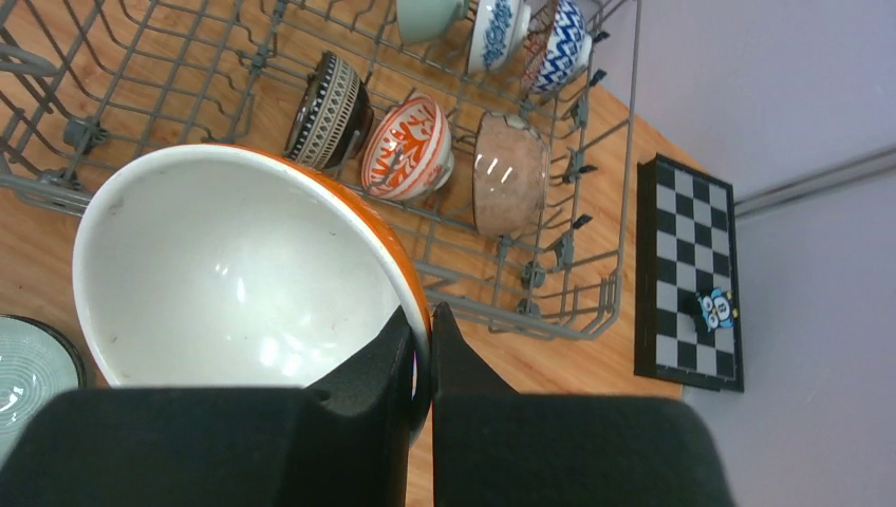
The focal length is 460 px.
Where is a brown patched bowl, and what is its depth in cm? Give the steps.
Position in the image: (511, 163)
Edge pixels: (505, 233), (516, 116)
Span in pixels = √((516 - 505)² + (233 - 116)²) = 118 px
Real span ≈ 11.3 cm
Depth = focal length × real span / span in pixels = 460 × 11.3 / 118 = 44.1 cm
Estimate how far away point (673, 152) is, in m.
0.726
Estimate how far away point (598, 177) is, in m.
0.651
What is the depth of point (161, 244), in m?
0.150
